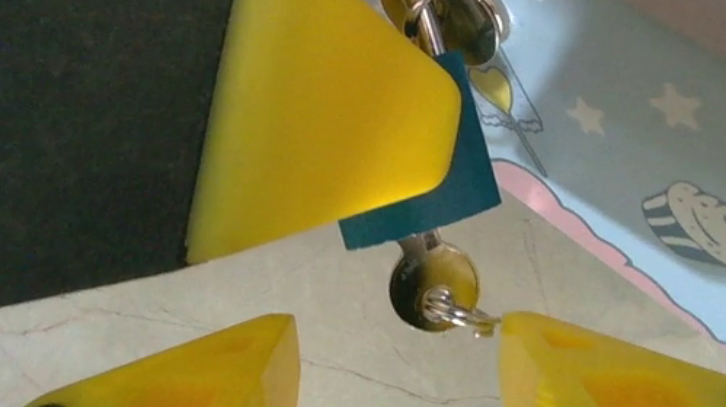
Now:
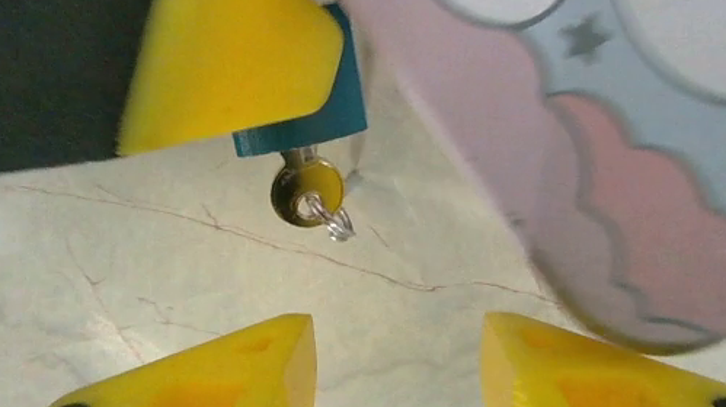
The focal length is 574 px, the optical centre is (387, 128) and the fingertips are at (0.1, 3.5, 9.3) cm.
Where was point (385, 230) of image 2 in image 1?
[405, 349]
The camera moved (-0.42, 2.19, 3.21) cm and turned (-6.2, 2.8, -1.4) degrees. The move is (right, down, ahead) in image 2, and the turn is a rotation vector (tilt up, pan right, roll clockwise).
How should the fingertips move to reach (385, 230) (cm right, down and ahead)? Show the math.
Match in image 1: (405, 349)
Lens distortion: small
Without the rotation = (405, 349) rotated by (6.2, -2.8, 1.4) degrees = (372, 280)
Disparity in y = 280 - 230 = 50 px
Pixels from centre = 280 - 128 = 152 px
Depth = (focal length · move down - pixels from centre · move ahead) / disparity = (574 · 2.19 - 152 · 3.21) / 50 = (1257.06 - 487.92) / 50 = 769.14 / 50 = 15.4 cm
Right of the camera = (x - centre x) · depth / focal length = (385 - 387) · 15.4 / 574 = -0.1 cm
Down from the camera = (y - centre y) · depth / focal length = (230 - 128) · 15.4 / 574 = 2.7 cm
Offset = (right, down, depth) - fingertips = (-0.1, 2.7, 15.4) - (0.1, 3.5, 9.3) = (-0.2, -0.8, 6.1) cm
Between the fingers? no
